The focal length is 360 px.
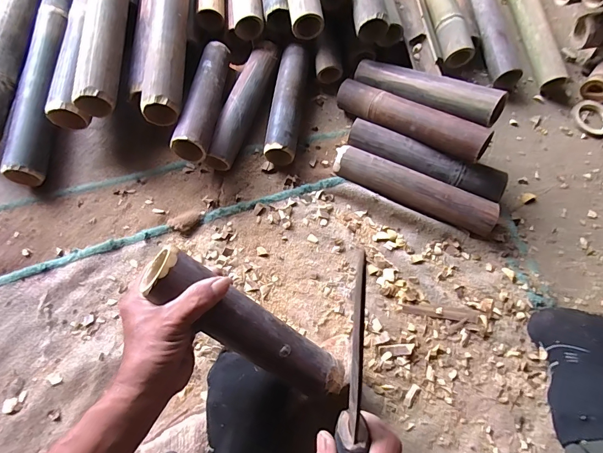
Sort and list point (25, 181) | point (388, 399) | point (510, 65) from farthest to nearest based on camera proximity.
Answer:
point (510, 65), point (25, 181), point (388, 399)

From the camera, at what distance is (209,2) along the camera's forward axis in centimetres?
67.4

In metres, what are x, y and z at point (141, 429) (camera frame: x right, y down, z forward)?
(-0.147, 0.186, 0.334)

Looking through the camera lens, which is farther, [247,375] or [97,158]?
[97,158]

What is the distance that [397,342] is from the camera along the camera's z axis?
559mm

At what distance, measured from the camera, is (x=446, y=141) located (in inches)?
22.80

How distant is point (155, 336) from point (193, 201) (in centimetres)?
33.3

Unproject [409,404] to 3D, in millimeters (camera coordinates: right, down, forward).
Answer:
(159, 260, 536)

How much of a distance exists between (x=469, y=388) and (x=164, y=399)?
1.436 ft

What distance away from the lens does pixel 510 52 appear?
706mm

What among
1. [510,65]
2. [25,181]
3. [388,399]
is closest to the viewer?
[388,399]

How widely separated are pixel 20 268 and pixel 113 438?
403mm

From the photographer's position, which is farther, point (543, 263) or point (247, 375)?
point (543, 263)

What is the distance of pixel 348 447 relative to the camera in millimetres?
291

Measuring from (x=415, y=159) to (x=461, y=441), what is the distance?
432 mm

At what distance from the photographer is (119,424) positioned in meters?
0.309

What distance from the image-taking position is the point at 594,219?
2.125 ft

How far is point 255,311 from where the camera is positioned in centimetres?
39.5

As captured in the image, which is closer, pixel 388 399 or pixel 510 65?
pixel 388 399

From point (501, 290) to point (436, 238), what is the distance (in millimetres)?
129

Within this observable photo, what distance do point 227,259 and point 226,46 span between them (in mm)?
424

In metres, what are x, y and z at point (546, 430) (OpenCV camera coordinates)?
(0.353, 0.294, 0.529)

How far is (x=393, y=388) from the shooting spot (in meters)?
0.543
